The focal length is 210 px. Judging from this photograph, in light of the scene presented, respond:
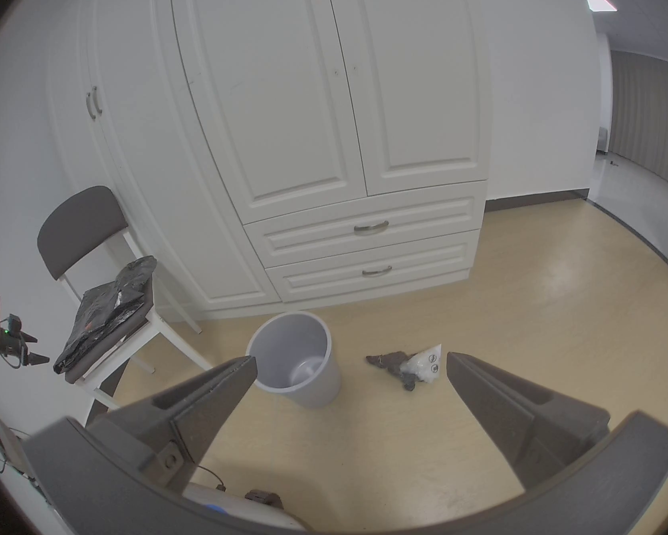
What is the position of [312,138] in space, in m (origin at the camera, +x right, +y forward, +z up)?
(-0.057, 0.468, 0.324)

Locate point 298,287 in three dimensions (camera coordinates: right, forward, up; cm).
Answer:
(-13.6, 80.0, -7.7)

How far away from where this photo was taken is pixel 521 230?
0.938 meters

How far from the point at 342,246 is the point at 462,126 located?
51.5 centimetres

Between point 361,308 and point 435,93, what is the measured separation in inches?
30.19

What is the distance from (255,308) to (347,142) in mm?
755

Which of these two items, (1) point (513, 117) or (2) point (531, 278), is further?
(1) point (513, 117)

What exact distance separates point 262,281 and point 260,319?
0.754 feet

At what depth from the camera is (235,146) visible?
472mm

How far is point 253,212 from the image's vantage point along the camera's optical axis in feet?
1.954

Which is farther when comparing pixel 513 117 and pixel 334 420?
pixel 513 117

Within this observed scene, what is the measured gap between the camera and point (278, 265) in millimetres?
730

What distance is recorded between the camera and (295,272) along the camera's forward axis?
0.752 m

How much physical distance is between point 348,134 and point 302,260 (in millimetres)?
426

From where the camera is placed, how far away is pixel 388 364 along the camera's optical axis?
546 mm

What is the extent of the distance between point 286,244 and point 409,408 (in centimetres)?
63.0

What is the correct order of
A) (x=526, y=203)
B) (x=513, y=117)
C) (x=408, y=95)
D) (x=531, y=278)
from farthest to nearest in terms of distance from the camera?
(x=526, y=203), (x=513, y=117), (x=531, y=278), (x=408, y=95)

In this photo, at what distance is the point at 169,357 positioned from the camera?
2.693 ft

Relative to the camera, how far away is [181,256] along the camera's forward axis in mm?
702

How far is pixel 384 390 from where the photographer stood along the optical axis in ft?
1.863

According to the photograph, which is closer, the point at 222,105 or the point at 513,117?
the point at 222,105

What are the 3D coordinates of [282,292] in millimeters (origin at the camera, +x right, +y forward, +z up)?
(-206, 820, -102)

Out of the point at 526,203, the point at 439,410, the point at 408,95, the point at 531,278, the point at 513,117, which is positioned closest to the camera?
the point at 408,95
